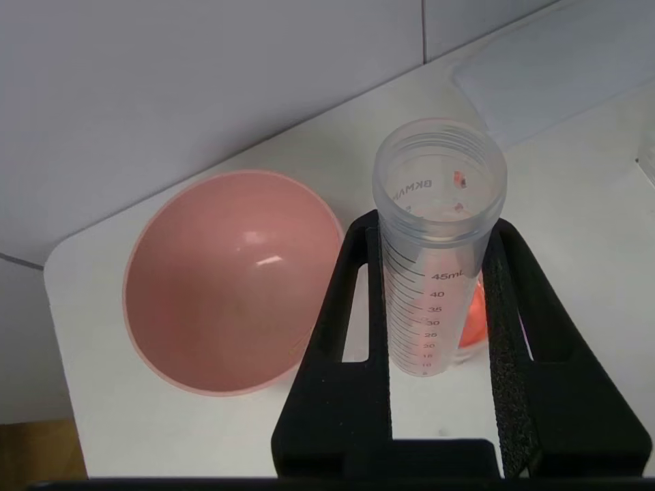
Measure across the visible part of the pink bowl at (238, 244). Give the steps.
Actual span ≈ 14.7 cm
Edge pixels: (188, 389), (263, 171)
Apparent span = sqrt((263 - 188)^2 + (389 - 171)^2) = 231 px
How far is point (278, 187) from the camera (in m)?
0.310
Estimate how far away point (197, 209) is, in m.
0.318
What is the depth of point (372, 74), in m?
0.395
